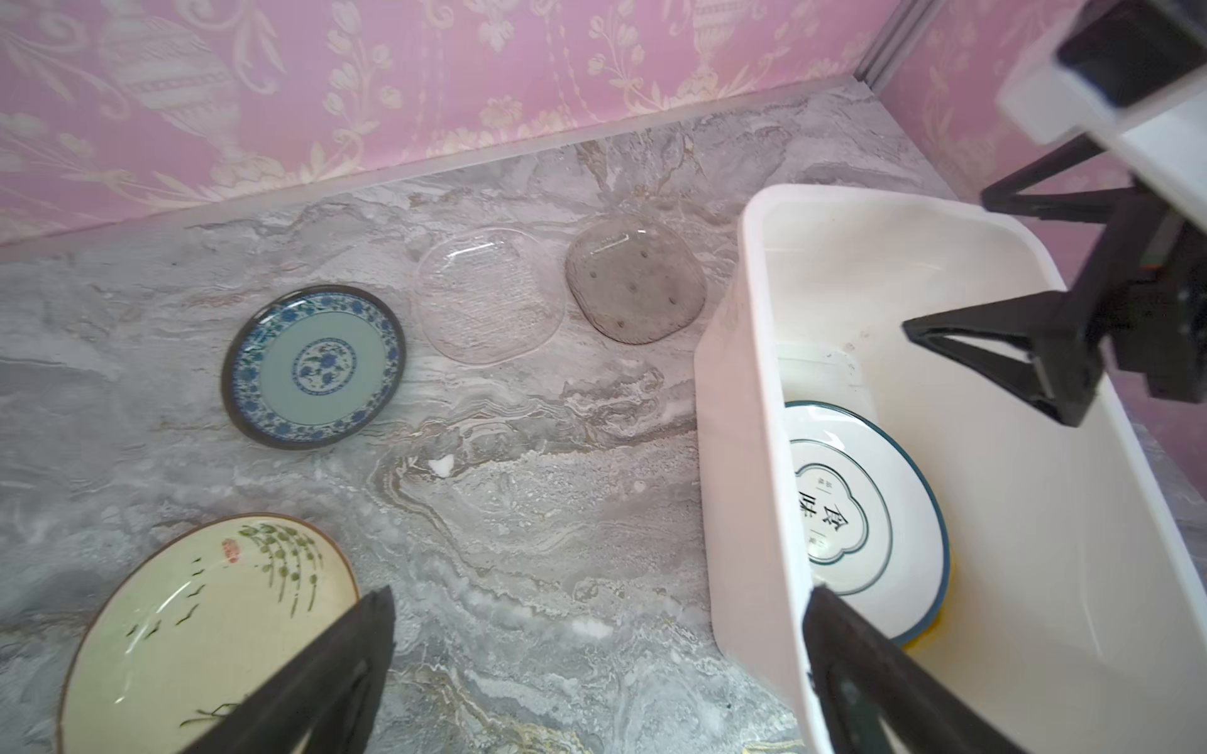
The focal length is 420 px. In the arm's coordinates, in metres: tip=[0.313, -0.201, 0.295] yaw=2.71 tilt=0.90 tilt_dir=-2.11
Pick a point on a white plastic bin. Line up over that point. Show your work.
White plastic bin: pixel (1066, 639)
Going straight down, the gripper lands at: (554, 583)
Offset right in the image ≈ 0.318 m
Offset up in the image ≈ -0.031 m
Image right, in the arm's axes = (cos(yaw), sin(yaw)) = (cos(2.71), sin(2.71)) = (-0.908, 0.418)
Image up, in the arm's axes = (-sin(yaw), cos(yaw)) = (-0.418, -0.908)
Move = offset right × image right + offset up × image up = 0.318 × (-0.908, 0.418) + (-0.031) × (-0.418, -0.908) = (-0.276, 0.161) m
Goal = tip + move = (0.313, -0.201) + (-0.276, 0.161) = (0.037, -0.040) m
Distance to move = √((-0.276)² + 0.161²) = 0.320 m
Lined up already (within 0.02 m)? 0.320 ≥ 0.02, so no
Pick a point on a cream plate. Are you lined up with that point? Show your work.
Cream plate: pixel (232, 598)
Going straight down, the gripper lands at: (554, 583)
Offset right in the image ≈ -0.241 m
Offset up in the image ≈ -0.007 m
Image right, in the arm's axes = (cos(yaw), sin(yaw)) = (cos(2.71), sin(2.71)) = (-0.908, 0.418)
Image up, in the arm's axes = (-sin(yaw), cos(yaw)) = (-0.418, -0.908)
Move = offset right × image right + offset up × image up = -0.241 × (-0.908, 0.418) + (-0.007) × (-0.418, -0.908) = (0.222, -0.094) m
Goal = tip + move = (0.313, -0.201) + (0.222, -0.094) = (0.535, -0.295) m
Distance to move = √(0.222² + (-0.094)²) = 0.241 m
Lined up (within 0.02 m)? 0.241 ≥ 0.02, so no
